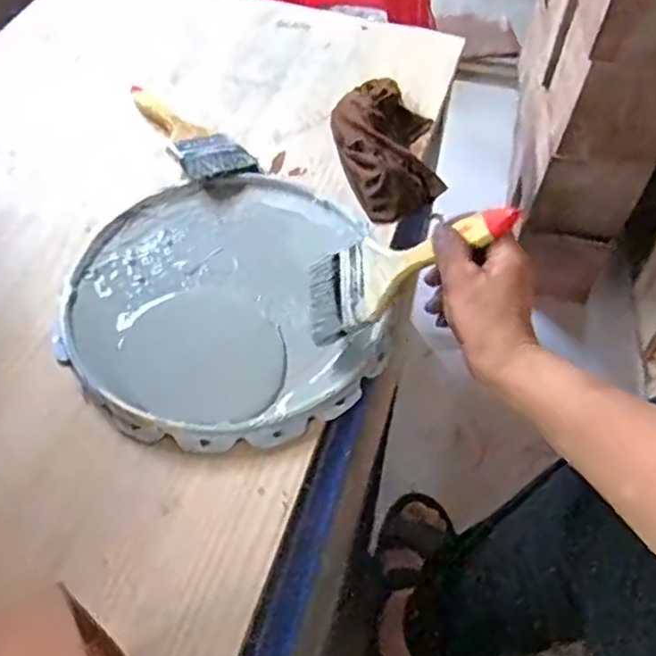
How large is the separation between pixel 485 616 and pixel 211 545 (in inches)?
12.83

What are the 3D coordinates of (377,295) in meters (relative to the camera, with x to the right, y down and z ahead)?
(0.038, -0.025, 0.533)

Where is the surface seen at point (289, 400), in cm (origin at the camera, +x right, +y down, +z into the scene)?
(-3.2, 6.0, 57.4)

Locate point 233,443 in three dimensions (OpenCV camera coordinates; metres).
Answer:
(-0.077, 0.093, 0.556)

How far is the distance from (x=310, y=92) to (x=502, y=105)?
546 millimetres

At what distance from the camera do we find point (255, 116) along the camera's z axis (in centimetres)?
79.1

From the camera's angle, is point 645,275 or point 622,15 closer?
point 622,15

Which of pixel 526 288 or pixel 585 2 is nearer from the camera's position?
pixel 526 288

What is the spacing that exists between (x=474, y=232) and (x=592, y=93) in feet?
1.32

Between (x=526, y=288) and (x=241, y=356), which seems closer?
(x=526, y=288)

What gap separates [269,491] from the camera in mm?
536

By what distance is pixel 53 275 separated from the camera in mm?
643

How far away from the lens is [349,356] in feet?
1.94

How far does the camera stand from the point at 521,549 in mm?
682

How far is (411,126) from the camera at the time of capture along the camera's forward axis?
75.4 cm

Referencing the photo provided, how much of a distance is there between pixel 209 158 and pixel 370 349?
0.870 ft

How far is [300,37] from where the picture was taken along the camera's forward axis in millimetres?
861

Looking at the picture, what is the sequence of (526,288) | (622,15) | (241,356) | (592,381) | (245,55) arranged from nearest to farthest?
(592,381) < (526,288) < (241,356) < (622,15) < (245,55)

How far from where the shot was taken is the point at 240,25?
34.78 inches

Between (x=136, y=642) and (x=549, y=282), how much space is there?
0.76 m

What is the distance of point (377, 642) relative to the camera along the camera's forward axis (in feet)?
2.27

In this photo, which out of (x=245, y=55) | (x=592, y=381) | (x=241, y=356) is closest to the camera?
(x=592, y=381)

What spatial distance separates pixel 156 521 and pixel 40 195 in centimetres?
36.9
